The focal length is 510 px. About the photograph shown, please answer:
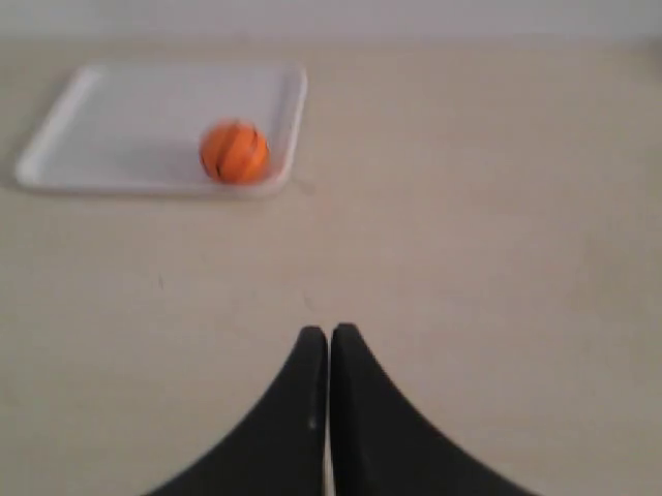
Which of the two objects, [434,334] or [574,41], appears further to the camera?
[574,41]

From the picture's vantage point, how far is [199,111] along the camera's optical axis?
22.78 inches

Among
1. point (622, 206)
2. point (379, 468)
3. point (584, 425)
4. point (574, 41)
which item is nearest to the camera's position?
point (379, 468)

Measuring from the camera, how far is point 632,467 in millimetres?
308

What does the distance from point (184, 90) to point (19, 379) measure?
14.31 inches

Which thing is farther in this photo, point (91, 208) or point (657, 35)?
point (657, 35)

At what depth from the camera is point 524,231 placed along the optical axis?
431 mm

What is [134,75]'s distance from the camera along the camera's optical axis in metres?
0.633

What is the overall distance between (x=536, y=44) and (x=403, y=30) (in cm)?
15.0

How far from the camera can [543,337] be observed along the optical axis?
1.198 ft

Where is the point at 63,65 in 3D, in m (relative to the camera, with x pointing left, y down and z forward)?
(0.329, -0.200, 0.637)

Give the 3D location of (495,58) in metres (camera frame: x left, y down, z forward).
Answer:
(-0.191, -0.194, 0.589)

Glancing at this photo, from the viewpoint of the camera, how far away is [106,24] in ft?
2.016

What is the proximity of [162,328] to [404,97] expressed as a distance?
13.76 inches

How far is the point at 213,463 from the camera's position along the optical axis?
0.067 meters

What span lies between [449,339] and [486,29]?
37.3 cm

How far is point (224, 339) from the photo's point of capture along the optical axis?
0.382 m

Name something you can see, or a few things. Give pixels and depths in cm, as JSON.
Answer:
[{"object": "tray", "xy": [115, 128], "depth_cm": 56.9}, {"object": "orange ball", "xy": [235, 152], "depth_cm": 43.2}]
